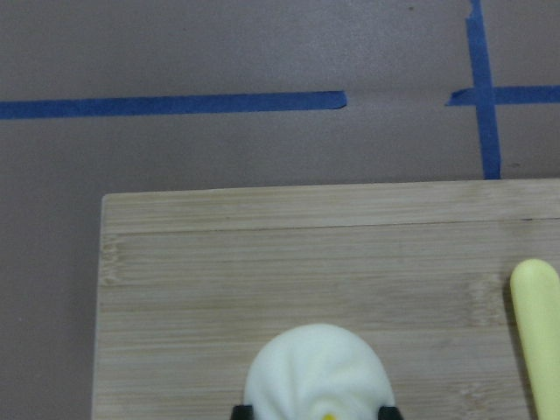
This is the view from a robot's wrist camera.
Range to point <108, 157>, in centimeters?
20.4 cm

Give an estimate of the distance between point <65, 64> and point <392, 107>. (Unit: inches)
6.8 in

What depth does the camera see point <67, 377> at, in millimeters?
184 mm

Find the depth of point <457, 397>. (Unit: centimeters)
16.8 cm

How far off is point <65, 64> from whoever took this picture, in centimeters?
21.2 cm

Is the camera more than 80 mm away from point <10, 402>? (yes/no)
Yes

